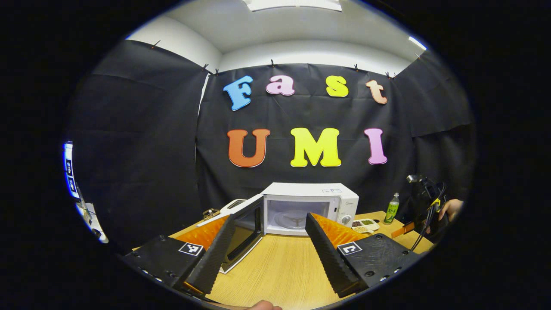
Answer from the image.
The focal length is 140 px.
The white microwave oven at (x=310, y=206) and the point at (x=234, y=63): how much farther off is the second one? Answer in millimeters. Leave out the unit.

479

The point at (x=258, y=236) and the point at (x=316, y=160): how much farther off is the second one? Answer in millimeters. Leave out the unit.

385

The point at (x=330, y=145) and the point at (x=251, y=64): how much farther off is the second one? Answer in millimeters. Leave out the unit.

161

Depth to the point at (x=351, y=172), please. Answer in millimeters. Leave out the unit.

789

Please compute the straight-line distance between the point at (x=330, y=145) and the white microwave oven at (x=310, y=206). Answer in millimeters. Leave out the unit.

490

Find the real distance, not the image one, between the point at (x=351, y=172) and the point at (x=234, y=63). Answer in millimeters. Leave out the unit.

1506

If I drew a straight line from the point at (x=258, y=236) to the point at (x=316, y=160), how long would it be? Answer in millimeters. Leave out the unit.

608

